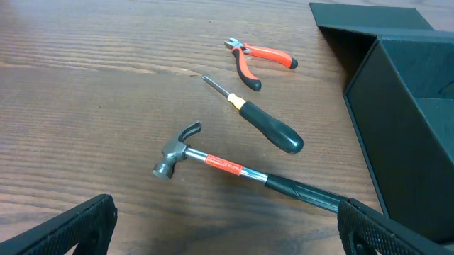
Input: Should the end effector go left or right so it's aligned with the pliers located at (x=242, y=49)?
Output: Easy: right.
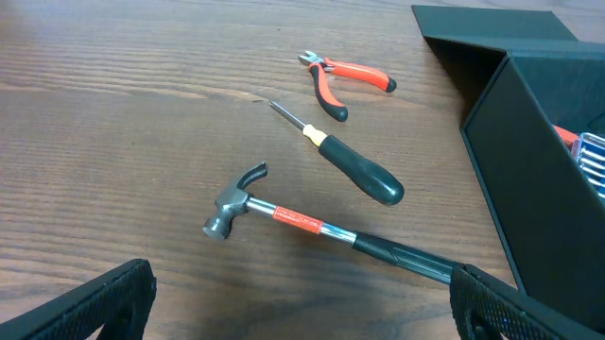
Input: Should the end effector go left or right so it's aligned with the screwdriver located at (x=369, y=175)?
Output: Easy: right.
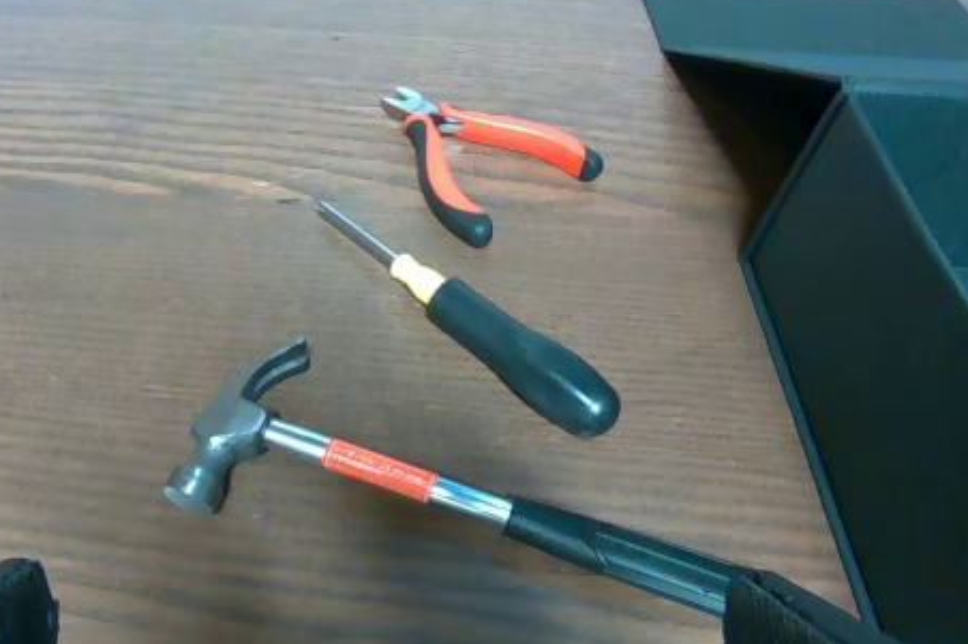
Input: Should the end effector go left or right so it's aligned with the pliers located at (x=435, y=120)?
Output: Easy: right.
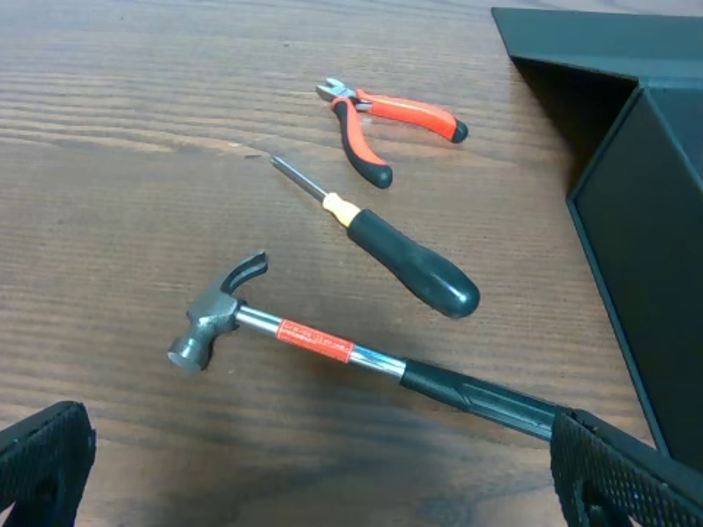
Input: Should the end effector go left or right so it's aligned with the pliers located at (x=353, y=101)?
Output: Easy: right.
